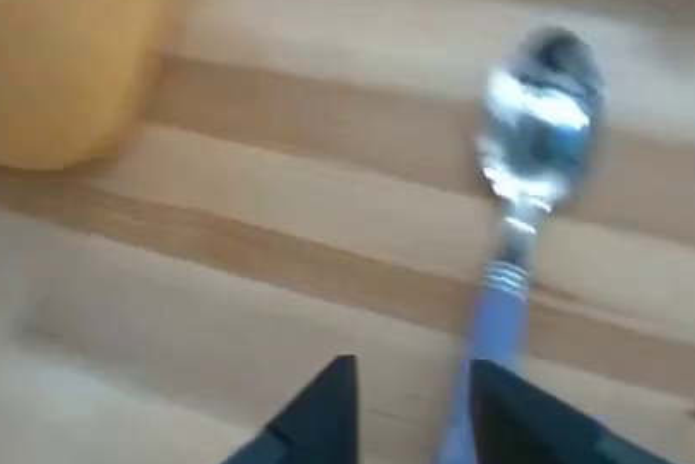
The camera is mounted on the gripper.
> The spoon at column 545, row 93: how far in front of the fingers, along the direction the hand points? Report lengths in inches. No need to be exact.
About 4 in
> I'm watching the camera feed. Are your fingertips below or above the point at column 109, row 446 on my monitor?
Above
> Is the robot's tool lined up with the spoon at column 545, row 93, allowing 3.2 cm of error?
No
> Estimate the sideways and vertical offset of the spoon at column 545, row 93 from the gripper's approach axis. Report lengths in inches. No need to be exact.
Right: 2 in; up: 2 in
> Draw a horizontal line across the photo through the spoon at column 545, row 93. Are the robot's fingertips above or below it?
Below
